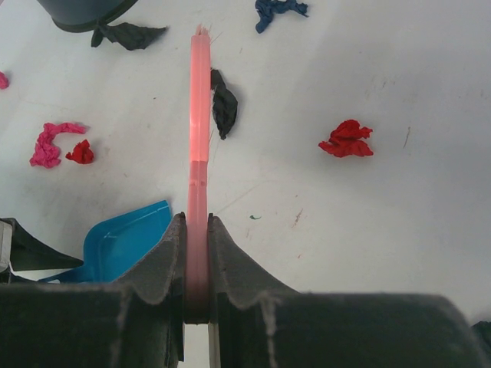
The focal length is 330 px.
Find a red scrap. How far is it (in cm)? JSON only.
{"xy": [344, 145], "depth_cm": 35.0}
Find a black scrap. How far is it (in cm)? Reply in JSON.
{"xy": [134, 36], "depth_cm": 52.1}
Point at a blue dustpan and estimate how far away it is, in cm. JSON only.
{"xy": [120, 239], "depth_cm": 41.6}
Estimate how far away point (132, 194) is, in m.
0.435
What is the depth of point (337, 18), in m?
0.424
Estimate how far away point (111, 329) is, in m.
0.035
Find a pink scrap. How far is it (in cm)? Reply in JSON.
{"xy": [44, 159], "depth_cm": 50.2}
